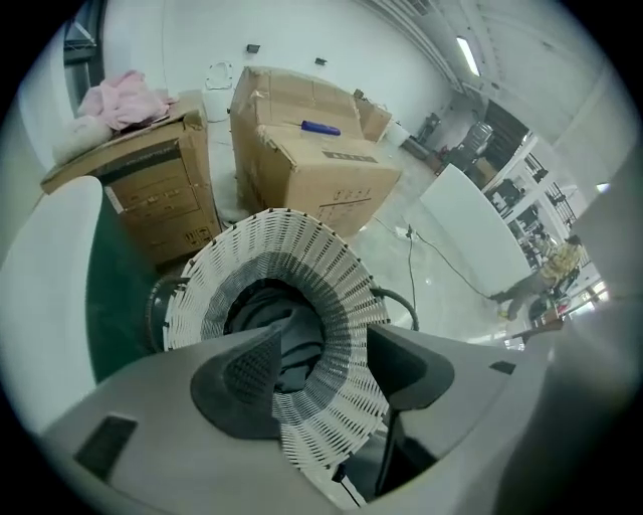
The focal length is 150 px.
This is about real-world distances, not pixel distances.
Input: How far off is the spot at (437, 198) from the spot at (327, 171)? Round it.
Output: 1.8 m
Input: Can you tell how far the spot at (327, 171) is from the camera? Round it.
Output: 0.4 m
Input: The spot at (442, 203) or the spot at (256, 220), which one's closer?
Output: the spot at (256, 220)
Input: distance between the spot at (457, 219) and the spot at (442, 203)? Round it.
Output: 0.3 m
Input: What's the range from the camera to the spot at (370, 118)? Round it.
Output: 2.3 m
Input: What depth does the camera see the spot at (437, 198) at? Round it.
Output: 1.5 m
